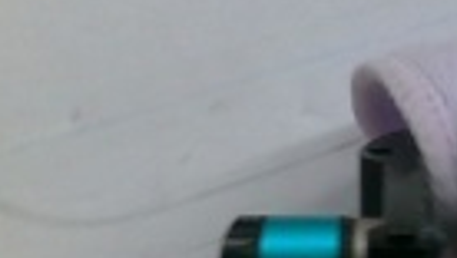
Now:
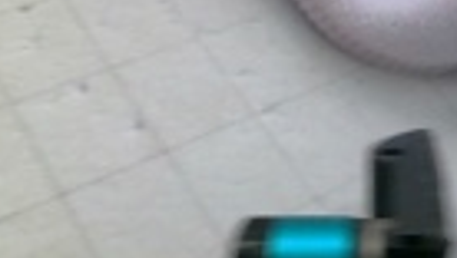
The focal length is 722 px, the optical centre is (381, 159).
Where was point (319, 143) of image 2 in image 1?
out of view
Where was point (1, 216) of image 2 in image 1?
out of view
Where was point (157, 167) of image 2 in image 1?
out of view
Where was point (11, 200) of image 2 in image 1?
out of view
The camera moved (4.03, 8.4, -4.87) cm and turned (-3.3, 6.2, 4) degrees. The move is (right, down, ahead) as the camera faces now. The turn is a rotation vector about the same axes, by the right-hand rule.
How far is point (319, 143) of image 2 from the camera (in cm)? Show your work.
Same point in image 1: out of view, so can't triangulate
Depth by eye: about 14.7 cm
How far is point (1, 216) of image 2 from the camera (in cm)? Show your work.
Same point in image 1: out of view, so can't triangulate
Depth by eye: about 12.4 cm
